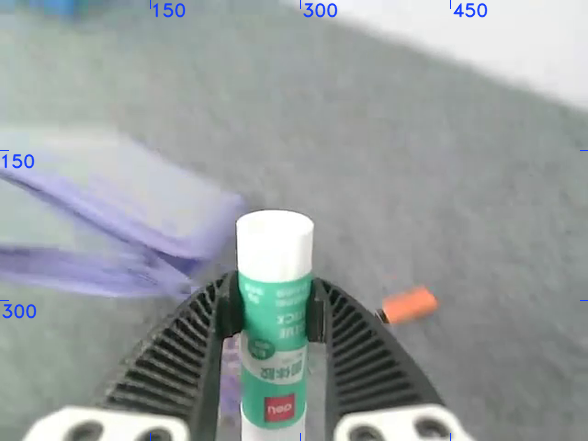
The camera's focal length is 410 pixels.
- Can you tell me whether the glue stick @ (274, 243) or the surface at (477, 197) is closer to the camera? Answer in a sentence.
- Pretty sure it's the glue stick @ (274, 243).
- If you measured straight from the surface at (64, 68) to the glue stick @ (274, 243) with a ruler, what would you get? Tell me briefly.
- 45.5 cm or so.
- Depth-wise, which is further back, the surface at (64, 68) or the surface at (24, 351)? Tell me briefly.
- Farther: the surface at (64, 68)
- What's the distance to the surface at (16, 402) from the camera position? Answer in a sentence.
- The camera is 28.1 cm from the surface at (16, 402).
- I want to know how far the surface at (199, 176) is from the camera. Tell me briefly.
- Around 38.3 cm.
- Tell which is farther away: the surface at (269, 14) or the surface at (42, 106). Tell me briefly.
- Farther: the surface at (269, 14)
